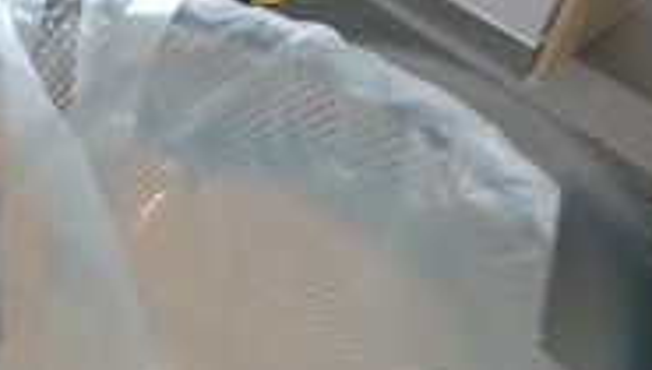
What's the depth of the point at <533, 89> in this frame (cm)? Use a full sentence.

The distance from the camera to the point at <533, 89> is 163.7 centimetres.

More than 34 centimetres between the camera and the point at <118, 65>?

Nope.

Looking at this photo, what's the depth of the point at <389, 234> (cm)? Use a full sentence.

The point at <389, 234> has a depth from the camera of 19.6 centimetres.

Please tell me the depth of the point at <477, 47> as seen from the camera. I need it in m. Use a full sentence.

The depth of the point at <477, 47> is 1.718 metres.

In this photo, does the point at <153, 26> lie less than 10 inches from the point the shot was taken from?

Yep.

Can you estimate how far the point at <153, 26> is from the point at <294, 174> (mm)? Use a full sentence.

From the point at <294, 174> to the point at <153, 26> it is 55 millimetres.

